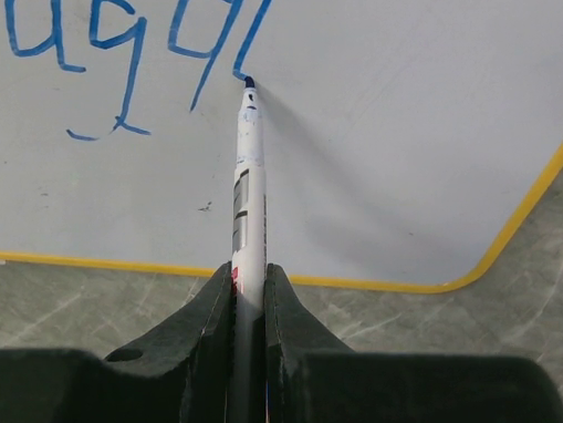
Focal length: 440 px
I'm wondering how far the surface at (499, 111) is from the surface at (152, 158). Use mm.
Approximately 129 millimetres
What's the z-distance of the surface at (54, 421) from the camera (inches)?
Approximately 1.3 inches
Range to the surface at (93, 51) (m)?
Approximately 0.141 metres
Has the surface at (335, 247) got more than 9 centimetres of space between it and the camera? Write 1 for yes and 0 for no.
1
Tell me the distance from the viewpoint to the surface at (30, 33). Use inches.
Approximately 5.4 inches
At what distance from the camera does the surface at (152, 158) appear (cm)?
Approximately 17.2 centimetres
